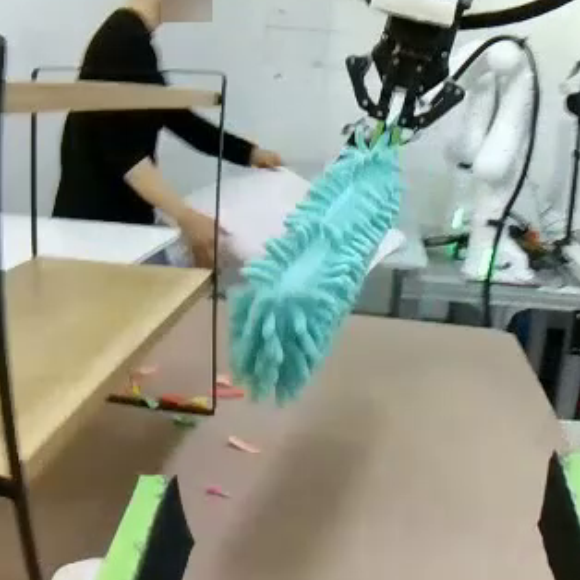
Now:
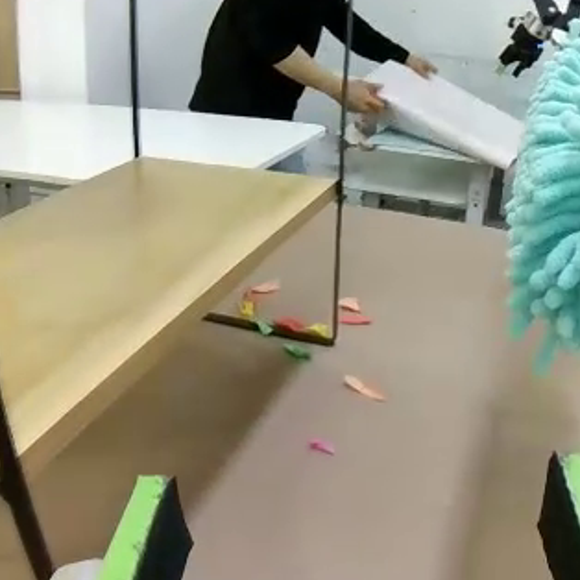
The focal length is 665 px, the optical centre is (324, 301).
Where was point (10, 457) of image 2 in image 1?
[16, 466]
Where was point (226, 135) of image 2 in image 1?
[87, 242]
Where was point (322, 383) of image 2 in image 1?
[208, 444]
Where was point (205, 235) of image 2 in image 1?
[117, 314]
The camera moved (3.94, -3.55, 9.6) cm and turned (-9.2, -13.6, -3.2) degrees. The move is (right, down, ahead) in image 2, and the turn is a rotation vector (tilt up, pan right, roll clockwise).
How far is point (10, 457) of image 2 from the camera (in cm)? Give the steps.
Match in image 1: (16, 466)
Lens distortion: too large to triangulate
Depth by eye ≈ 21.6 cm
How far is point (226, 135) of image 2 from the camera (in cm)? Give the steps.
Match in image 1: (87, 242)
Lens distortion: too large to triangulate
Depth by eye ≈ 140.6 cm
